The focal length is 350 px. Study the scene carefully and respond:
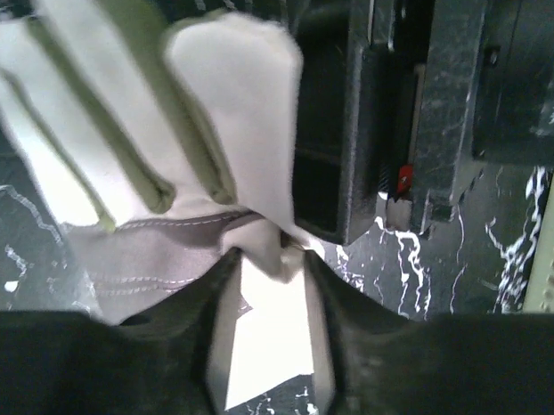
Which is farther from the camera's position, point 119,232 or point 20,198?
point 119,232

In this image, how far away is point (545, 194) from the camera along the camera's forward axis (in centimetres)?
29.0

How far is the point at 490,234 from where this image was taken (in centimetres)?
28.6

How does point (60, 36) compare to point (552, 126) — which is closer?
point (552, 126)

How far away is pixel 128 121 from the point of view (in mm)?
175

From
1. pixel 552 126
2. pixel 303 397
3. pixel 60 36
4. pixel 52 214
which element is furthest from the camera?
pixel 303 397

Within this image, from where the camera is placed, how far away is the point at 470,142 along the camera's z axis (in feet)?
0.282

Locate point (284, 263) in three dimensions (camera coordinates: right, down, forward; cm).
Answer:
(0.3, 2.5, 15.6)

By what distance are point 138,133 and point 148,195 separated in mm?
33

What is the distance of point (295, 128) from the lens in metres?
0.109

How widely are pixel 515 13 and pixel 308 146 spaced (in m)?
0.057

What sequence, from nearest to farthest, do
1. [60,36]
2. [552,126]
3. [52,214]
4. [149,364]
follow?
[149,364] < [552,126] < [60,36] < [52,214]

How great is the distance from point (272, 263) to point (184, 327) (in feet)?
0.297

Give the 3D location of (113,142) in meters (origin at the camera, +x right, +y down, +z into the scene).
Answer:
(-0.084, -0.033, 0.177)

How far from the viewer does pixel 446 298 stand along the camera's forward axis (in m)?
0.296

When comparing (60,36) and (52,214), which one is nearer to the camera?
(60,36)

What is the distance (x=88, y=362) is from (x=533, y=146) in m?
0.099

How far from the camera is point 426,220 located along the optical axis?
0.090 m

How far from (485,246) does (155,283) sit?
0.853 ft

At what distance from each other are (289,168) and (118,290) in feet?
0.479

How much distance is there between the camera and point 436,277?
11.13 inches

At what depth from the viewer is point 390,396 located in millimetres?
43

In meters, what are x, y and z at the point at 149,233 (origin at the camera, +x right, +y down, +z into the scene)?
(-0.074, 0.015, 0.201)
